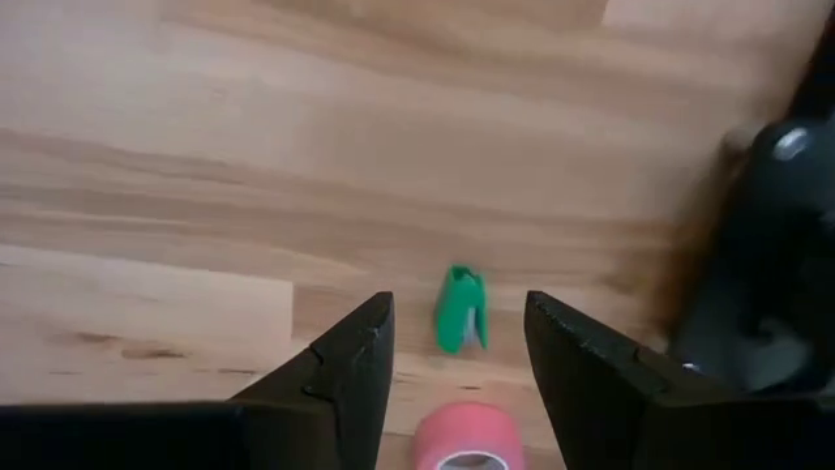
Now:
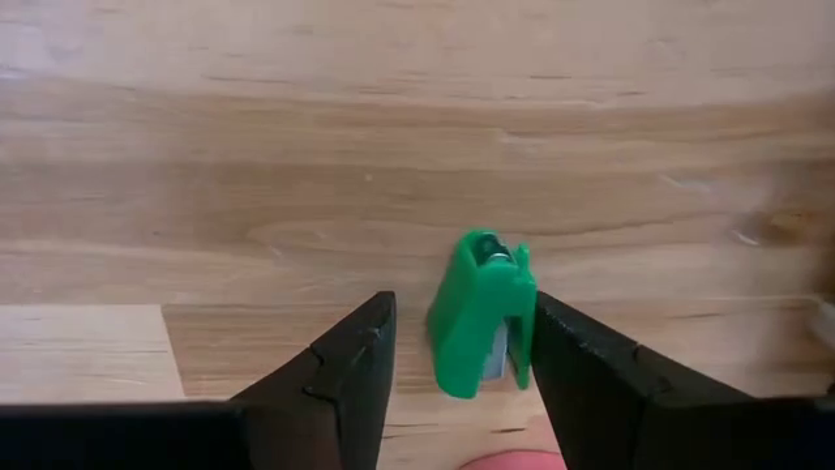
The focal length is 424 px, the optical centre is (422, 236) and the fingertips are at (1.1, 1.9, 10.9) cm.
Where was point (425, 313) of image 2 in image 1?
[434, 305]
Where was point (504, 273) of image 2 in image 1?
[470, 286]
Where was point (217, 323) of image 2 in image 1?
[321, 296]
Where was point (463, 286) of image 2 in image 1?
[451, 289]
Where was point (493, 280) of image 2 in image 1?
[464, 289]
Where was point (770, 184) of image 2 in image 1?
[615, 260]
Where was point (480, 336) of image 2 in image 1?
[458, 315]
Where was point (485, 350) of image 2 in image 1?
[461, 323]
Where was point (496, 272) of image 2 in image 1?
[466, 285]
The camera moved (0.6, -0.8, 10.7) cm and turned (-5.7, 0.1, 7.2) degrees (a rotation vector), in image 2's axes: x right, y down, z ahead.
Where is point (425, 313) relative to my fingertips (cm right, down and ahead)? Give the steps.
In image 1: (434, 305)
Lens distortion: small
Corrected for the turn = (434, 305) rotated by (5.7, -0.1, -7.2) degrees = (439, 260)
Disparity in y = 260 − 313 = -53 px
Pixels from centre = 260 − 236 = 24 px
Depth = (focal length × move down − pixels from centre × move ahead) ÷ disparity = (424 × (-0.8) − 24 × 10.7) ÷ (-53) = (-339.2 − 256.8) ÷ (-53) = -596 ÷ (-53) = 11.2 cm
Right of the camera = (x − centre x) × depth ÷ focal length = (425 − 422) × 11.2 ÷ 424 = 0.1 cm
Down from the camera = (y − centre y) × depth ÷ focal length = (313 − 236) × 11.2 ÷ 424 = 2.0 cm
Offset = (right, down, depth) − fingertips = (0.1, 2.0, 11.2) − (1.1, 1.9, 10.9) = (-1.0, 0.1, 0.3) cm
Between the fingers? yes
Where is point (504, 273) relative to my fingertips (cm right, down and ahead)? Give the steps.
In image 1: (470, 286)
Lens distortion: small
Corrected for the turn = (470, 286) rotated by (5.7, -0.1, -7.2) degrees = (472, 237)
Disparity in y = 237 − 273 = -36 px
Pixels from centre = 237 − 236 = 1 px
Depth = (focal length × move down − pixels from centre × move ahead) ÷ disparity = (424 × (-0.8) − 1 × 10.7) ÷ (-36) = (-339.2 − 10.7) ÷ (-36) = -349.9 ÷ (-36) = 9.7 cm
Right of the camera = (x − centre x) × depth ÷ focal length = (504 − 422) × 9.7 ÷ 424 = 1.9 cm
Down from the camera = (y − centre y) × depth ÷ focal length = (273 − 236) × 9.7 ÷ 424 = 0.8 cm
Offset = (right, down, depth) − fingertips = (1.9, 0.8, 9.7) − (1.1, 1.9, 10.9) = (0.8, -1.1, -1.2) cm
Between the fingers? maybe
